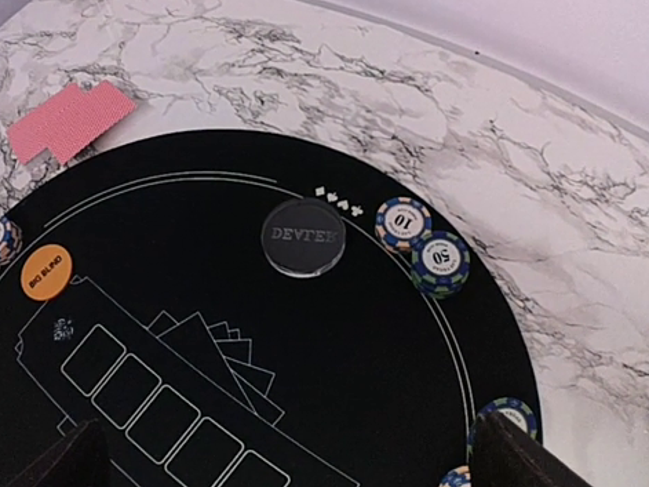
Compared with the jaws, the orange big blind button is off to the left.
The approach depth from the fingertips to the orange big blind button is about 22.6 centimetres.
